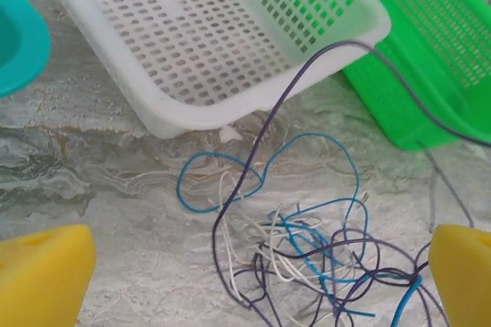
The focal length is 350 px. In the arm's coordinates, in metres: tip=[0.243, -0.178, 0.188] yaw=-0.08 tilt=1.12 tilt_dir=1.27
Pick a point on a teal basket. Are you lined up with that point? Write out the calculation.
Teal basket: pixel (8, 46)
Going straight down, the gripper lands at: (147, 313)
Gap right in the picture ≈ -0.107 m
Gap up in the picture ≈ 0.107 m
Picture right, in the arm's axes = (cos(yaw), sin(yaw)) = (cos(-0.08), sin(-0.08)) = (0.997, -0.080)
Picture up, in the arm's axes = (-sin(yaw), cos(yaw)) = (0.080, 0.997)
Move = gap right × picture right + gap up × picture up = -0.107 × (0.997, -0.080) + 0.107 × (0.080, 0.997) = (-0.098, 0.115) m
Target = tip + move = (0.243, -0.178) + (-0.098, 0.115) = (0.145, -0.063) m
Distance to move = √((-0.098)² + 0.115²) = 0.151 m
Lined up (within 0.02 m)? 0.151 ≥ 0.02, so no
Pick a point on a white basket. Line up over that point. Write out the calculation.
White basket: pixel (203, 0)
Going straight down, the gripper lands at: (147, 313)
Gap right in the picture ≈ 0.001 m
Gap up in the picture ≈ 0.299 m
Picture right, in the arm's axes = (cos(yaw), sin(yaw)) = (cos(-0.08), sin(-0.08)) = (0.997, -0.080)
Picture up, in the arm's axes = (-sin(yaw), cos(yaw)) = (0.080, 0.997)
Move = gap right × picture right + gap up × picture up = 0.001 × (0.997, -0.080) + 0.299 × (0.080, 0.997) = (0.025, 0.298) m
Target = tip + move = (0.243, -0.178) + (0.025, 0.298) = (0.268, 0.120) m
Distance to move = √(0.025² + 0.298²) = 0.299 m
Lined up before moving (within 0.02 m)? 0.299 ≥ 0.02, so no
